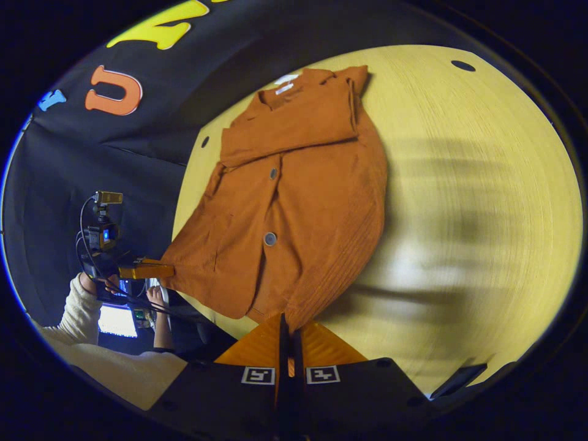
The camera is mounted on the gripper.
Which is farther from the spot the photo was taken from, the spot at pixel (343, 307) or the spot at pixel (285, 179)?
Options: the spot at pixel (285, 179) | the spot at pixel (343, 307)
the spot at pixel (285, 179)
How much depth separates the spot at pixel (251, 370) from the spot at pixel (316, 228)?
Options: 4 inches | 8 inches
8 inches
What's the as-the-crow-flies distance from the spot at pixel (285, 179) to the folded sleeves at (295, 125)?
Options: 5 inches | 8 inches | 12 inches | 3 inches
5 inches
distance camera the folded sleeves at (295, 125)
Options: 7 inches | 13 inches | 2 inches | 3 inches
13 inches
How far does the spot at pixel (247, 233) lie from the point of view of this shot?
Options: 3 inches | 7 inches | 14 inches | 27 inches
14 inches
How far from the camera would you say the spot at pixel (339, 81) is?
Options: 11 inches | 24 inches
11 inches
Would you say the spot at pixel (228, 307) lies more than 7 inches from where the camera is?
Options: Yes | No
Yes
